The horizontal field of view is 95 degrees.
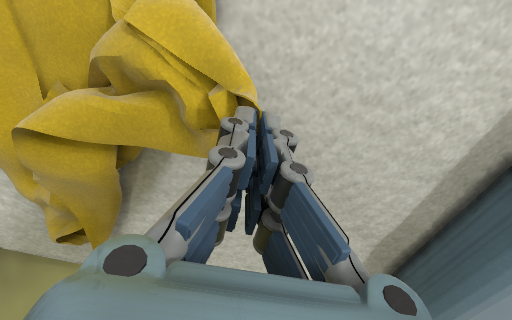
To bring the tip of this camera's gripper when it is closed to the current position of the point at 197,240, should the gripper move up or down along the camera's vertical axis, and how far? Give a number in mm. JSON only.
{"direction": "down", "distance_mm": 28}

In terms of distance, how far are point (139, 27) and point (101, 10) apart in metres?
0.088

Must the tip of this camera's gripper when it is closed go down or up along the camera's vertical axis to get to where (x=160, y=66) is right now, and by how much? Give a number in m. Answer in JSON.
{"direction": "up", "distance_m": 0.068}

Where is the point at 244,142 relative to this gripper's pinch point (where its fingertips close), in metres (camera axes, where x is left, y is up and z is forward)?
(0.002, 0.005, -0.039)

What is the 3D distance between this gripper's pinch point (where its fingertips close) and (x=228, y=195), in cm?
5.5

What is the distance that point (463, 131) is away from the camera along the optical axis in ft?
0.982

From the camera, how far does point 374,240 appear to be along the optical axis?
0.417 metres

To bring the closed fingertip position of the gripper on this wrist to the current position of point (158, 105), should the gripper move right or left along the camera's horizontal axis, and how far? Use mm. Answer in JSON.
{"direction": "left", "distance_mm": 82}

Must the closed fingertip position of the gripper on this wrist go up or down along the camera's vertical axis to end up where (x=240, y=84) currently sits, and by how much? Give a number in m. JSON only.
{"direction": "up", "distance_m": 0.049}

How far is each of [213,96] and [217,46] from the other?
0.036m

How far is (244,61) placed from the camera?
0.834 feet

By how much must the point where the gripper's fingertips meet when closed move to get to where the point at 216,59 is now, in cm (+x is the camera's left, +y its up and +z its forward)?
(2.5, 6.9, 2.2)

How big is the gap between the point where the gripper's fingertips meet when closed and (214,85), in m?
0.071

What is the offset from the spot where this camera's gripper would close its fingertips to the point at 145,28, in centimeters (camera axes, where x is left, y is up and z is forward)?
(7.7, 9.3, 2.5)

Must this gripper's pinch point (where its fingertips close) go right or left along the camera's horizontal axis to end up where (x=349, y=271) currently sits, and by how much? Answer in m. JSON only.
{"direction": "right", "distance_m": 0.030}

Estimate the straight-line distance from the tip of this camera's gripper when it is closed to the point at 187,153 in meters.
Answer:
0.088

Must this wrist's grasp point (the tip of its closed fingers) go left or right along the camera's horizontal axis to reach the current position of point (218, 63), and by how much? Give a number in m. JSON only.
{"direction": "left", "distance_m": 0.023}

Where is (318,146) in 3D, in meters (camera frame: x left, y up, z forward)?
(-0.081, 0.018, 0.307)

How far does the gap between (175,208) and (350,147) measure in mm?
284

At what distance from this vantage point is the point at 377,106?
279 mm
